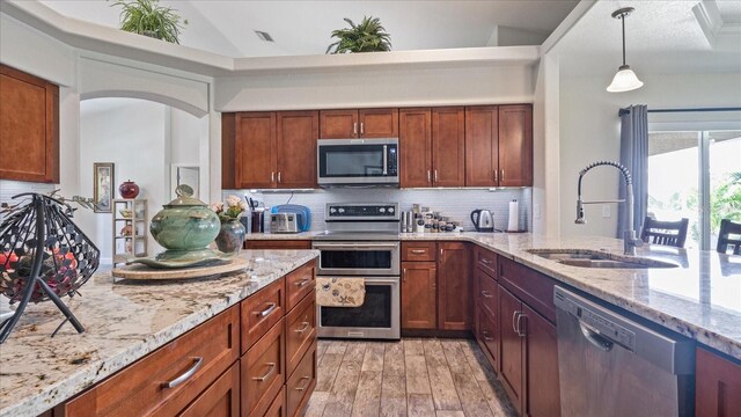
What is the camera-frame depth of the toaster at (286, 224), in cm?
352.1
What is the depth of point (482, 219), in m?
3.529
